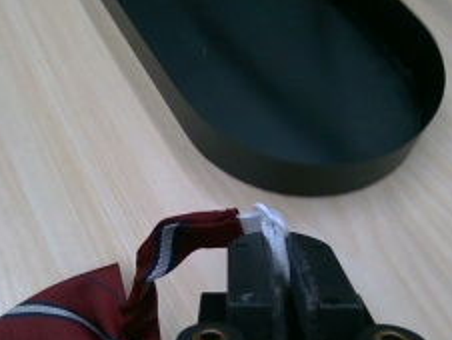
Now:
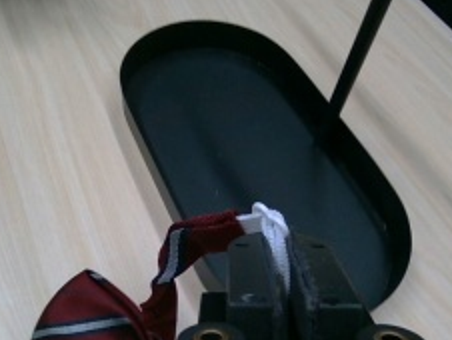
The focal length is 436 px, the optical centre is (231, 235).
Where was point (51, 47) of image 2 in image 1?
out of view
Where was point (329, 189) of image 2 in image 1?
[337, 38]
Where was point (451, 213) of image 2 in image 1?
out of view
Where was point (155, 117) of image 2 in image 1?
out of view
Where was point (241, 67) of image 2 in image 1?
out of view
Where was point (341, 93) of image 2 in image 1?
out of view
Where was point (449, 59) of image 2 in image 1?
out of view
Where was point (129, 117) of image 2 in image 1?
out of view
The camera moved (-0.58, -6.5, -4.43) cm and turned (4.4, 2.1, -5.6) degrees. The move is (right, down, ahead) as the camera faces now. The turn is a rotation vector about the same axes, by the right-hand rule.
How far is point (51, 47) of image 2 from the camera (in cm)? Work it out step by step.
In image 1: out of view, so can't triangulate
Depth by eye: about 39.0 cm
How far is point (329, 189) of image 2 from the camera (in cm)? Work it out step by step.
In image 1: (337, 38)
Lens distortion: small
With the camera's turn undone = (337, 38) rotated by (-4.4, -2.1, 5.6) degrees = (334, 88)
Parallax in y = 88 - 189 = -101 px
Pixels from centre = 88 - 235 = -147 px
Depth = (focal length * move down - pixels from centre * move ahead) / parallax = (436 * (-6.5) - (-147) * (-4.43)) / (-101) = (-2834 - 651.21) / (-101) = -3485.21 / (-101) = 34.5 cm
